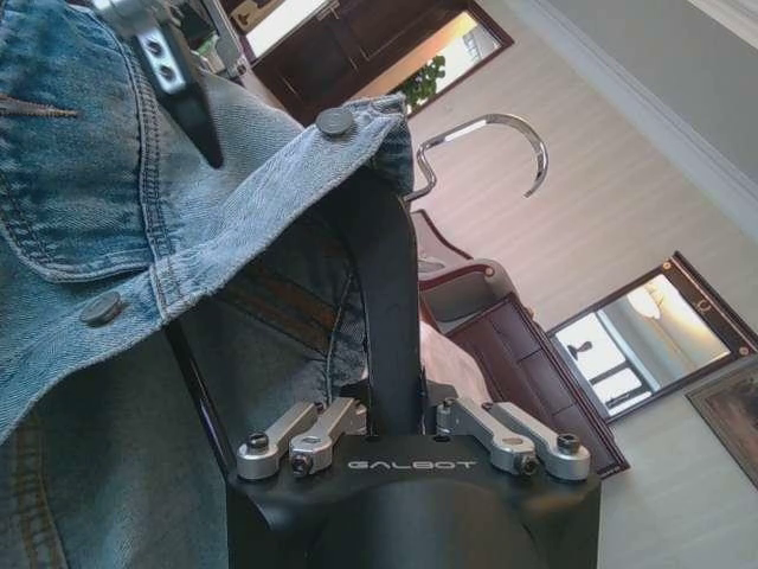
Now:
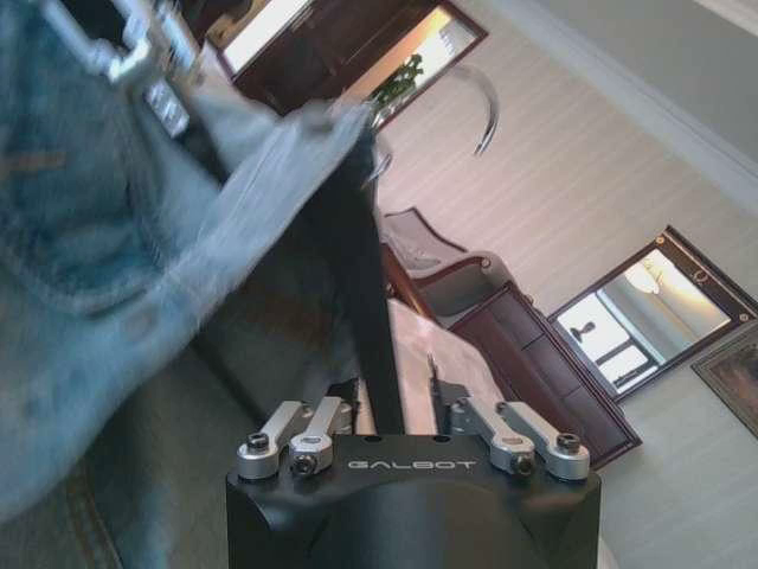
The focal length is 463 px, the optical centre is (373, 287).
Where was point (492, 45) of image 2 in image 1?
[516, 54]
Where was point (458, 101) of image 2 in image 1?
[477, 107]
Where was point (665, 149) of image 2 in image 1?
[679, 175]
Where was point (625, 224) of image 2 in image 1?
[633, 246]
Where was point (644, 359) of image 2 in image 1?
[638, 383]
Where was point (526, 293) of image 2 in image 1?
[527, 306]
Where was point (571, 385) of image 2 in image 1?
[563, 403]
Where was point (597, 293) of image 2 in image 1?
[597, 313]
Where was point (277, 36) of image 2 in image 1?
[301, 25]
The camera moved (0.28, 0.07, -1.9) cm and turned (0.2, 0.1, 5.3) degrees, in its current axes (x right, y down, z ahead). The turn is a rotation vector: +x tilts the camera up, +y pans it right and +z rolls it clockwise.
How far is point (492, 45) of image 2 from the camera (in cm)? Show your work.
Same point in image 1: (516, 54)
Lens distortion: small
With the camera's turn undone = (516, 54) rotated by (-0.2, -0.1, -5.3) degrees = (493, 44)
Disparity in x = 493 - 492 = 1 px, too small to triangulate
Depth by eye: about 381.7 cm
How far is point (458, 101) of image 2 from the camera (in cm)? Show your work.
Same point in image 1: (477, 107)
Lens distortion: small
With the camera's turn undone = (477, 107) rotated by (-0.2, -0.1, -5.3) degrees = (459, 100)
Disparity in x = 459 - 458 = 1 px, too small to triangulate
Depth by eye: about 383.1 cm
